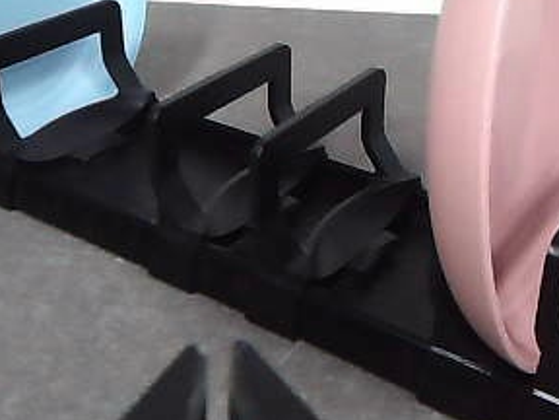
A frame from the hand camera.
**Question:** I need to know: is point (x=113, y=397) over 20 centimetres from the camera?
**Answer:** yes

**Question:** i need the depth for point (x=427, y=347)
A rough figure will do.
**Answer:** around 32 centimetres

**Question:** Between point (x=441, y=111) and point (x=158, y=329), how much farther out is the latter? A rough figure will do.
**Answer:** around 11 centimetres

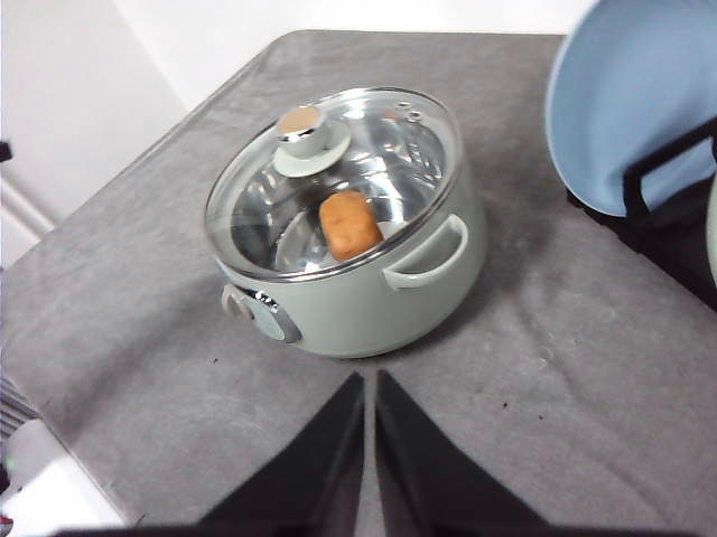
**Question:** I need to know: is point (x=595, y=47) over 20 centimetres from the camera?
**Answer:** yes

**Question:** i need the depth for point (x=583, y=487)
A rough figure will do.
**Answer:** around 35 centimetres

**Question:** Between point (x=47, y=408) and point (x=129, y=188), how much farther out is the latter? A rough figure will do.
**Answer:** around 26 centimetres

